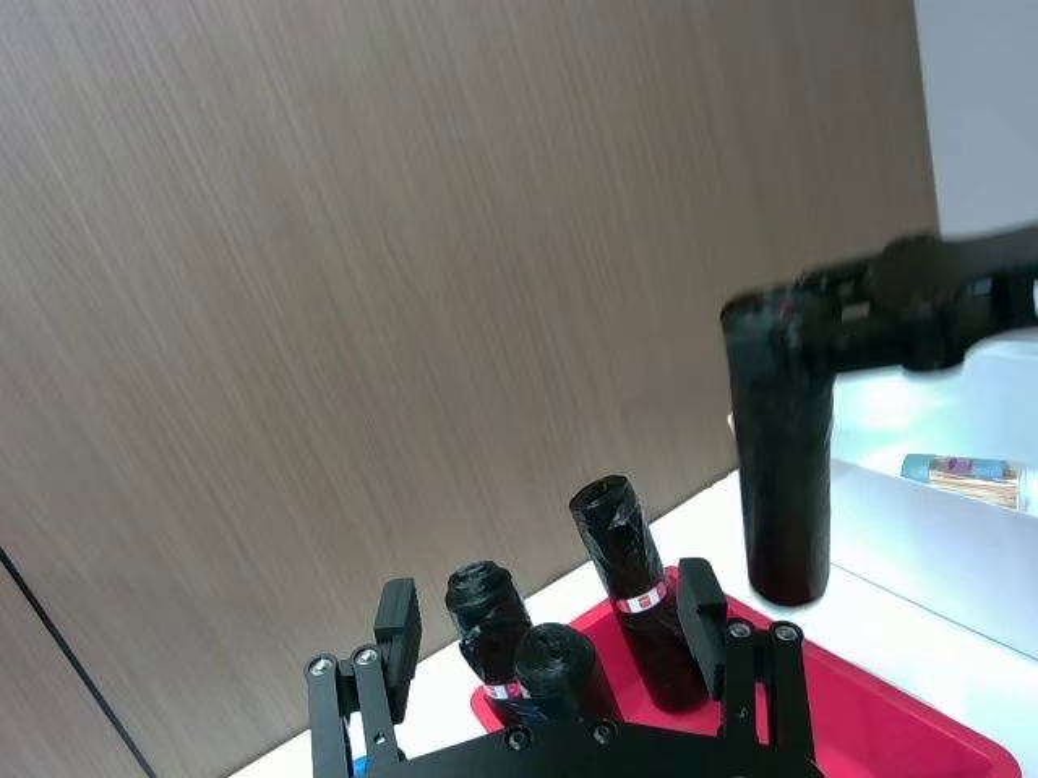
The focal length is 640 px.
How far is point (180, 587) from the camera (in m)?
0.475
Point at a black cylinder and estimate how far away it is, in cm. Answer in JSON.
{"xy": [607, 509], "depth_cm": 39.5}
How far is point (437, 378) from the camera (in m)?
0.544
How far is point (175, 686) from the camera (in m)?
0.480
